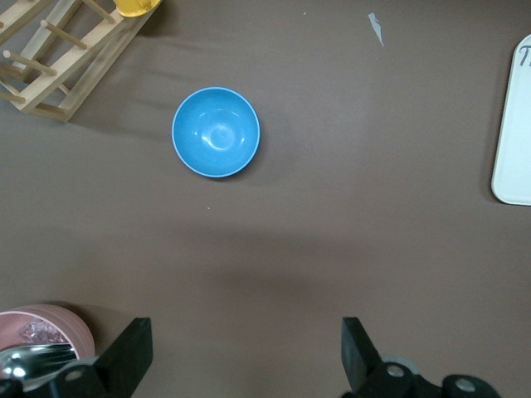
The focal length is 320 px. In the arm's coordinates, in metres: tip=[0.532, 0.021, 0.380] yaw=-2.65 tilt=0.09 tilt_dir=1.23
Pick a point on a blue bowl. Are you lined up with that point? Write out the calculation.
Blue bowl: at (216, 126)
Where the gripper would land: (277, 205)
Error right in the image ≈ -0.096 m
Error up in the image ≈ 0.133 m
Image right, in the arm's axes = (cos(yaw), sin(yaw)) = (cos(-2.65), sin(-2.65)) = (-0.882, -0.472)
Image up, in the arm's axes = (-sin(yaw), cos(yaw)) = (0.472, -0.882)
Move = error right × image right + error up × image up = -0.096 × (-0.882, -0.472) + 0.133 × (0.472, -0.882) = (0.147, -0.072) m
Goal = tip + move = (0.532, 0.021) + (0.147, -0.072) = (0.679, -0.051) m
Length of the move = √(0.147² + (-0.072)²) = 0.164 m
Lined up (within 0.02 m)? 0.164 ≥ 0.02, so no
